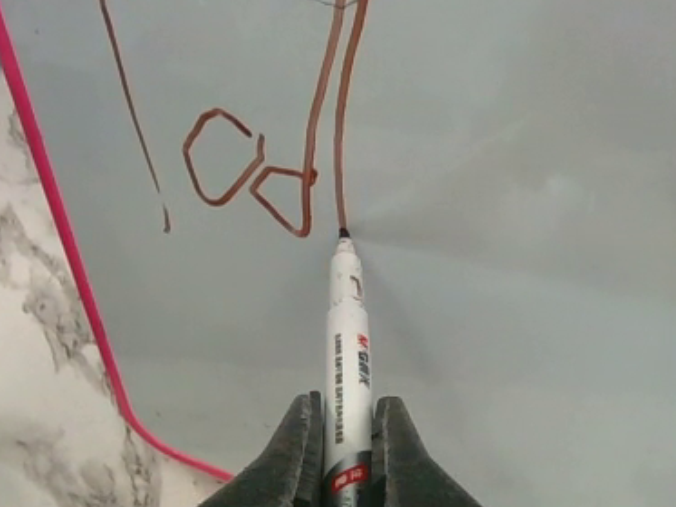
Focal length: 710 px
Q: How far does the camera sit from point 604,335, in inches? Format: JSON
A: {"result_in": 6.9}
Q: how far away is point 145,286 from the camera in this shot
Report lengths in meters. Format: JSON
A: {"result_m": 0.250}
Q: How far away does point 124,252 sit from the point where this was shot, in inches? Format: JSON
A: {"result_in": 9.6}
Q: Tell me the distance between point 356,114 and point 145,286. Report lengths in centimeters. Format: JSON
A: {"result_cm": 11.5}
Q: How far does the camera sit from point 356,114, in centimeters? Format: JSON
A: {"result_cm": 17.0}
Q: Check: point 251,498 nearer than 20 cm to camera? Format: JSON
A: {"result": true}
